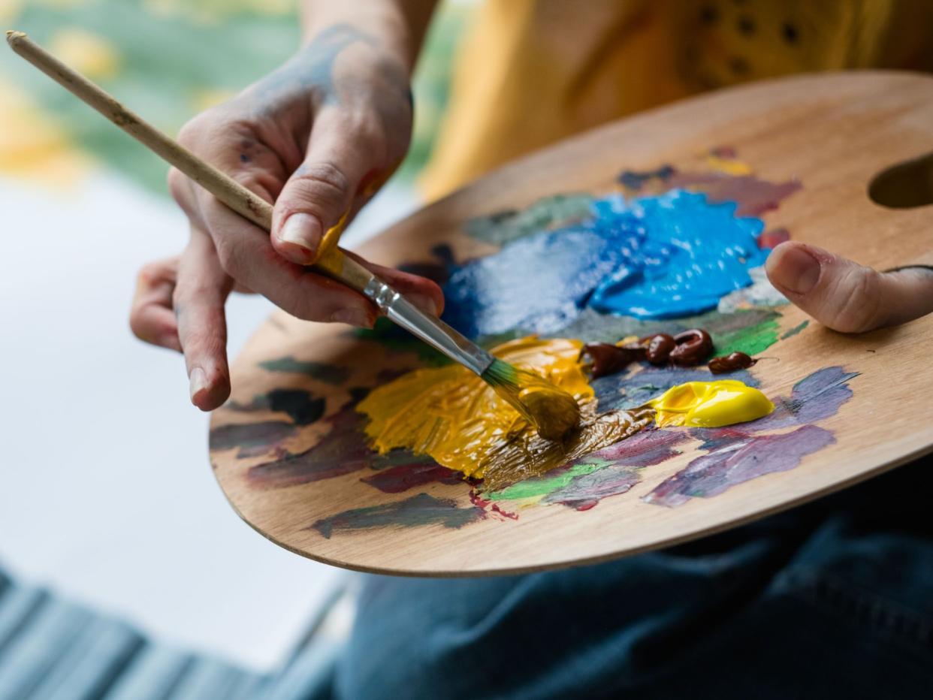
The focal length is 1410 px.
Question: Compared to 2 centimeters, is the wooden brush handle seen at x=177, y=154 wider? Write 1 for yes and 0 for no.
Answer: 0

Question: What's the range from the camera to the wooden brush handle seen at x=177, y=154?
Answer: 53.1 centimeters

